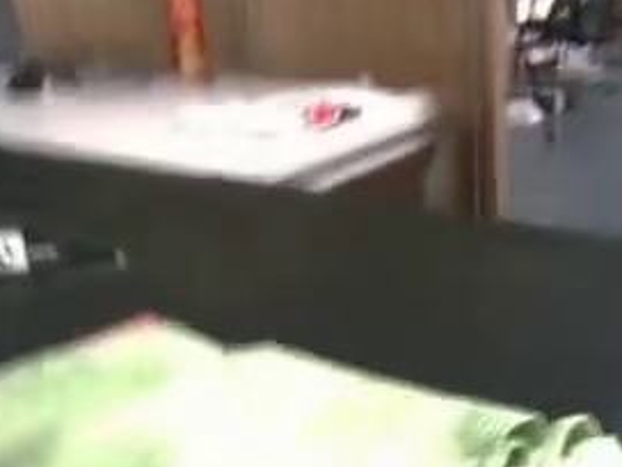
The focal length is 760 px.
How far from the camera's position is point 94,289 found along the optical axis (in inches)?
22.40

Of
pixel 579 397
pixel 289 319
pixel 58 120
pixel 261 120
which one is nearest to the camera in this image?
pixel 579 397

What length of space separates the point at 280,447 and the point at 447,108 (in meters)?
0.98

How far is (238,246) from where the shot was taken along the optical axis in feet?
2.08

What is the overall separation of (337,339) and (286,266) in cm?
13.2

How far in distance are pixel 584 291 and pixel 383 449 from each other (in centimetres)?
24.8

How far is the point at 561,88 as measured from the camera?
5391mm

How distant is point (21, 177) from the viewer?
0.89 metres

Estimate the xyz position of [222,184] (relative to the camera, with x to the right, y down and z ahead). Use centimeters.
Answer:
(-8.5, -4.8, 80.9)

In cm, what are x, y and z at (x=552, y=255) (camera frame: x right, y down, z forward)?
(18.3, 1.6, 55.7)

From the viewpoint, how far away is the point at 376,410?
0.34m

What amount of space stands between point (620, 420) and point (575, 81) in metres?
5.87

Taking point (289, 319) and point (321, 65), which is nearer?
point (289, 319)

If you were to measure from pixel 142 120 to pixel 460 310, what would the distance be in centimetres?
79.4

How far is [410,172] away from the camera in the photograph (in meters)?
1.28

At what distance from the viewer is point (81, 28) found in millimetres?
2110

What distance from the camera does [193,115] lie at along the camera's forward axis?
3.697 feet

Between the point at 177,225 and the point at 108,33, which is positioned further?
the point at 108,33

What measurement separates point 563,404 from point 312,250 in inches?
11.12

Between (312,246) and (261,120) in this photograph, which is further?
(261,120)

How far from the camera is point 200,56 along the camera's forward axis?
1571 millimetres

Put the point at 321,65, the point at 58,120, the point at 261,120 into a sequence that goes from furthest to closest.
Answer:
the point at 321,65, the point at 58,120, the point at 261,120

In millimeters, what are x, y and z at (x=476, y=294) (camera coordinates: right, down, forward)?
(113, 41, 508)
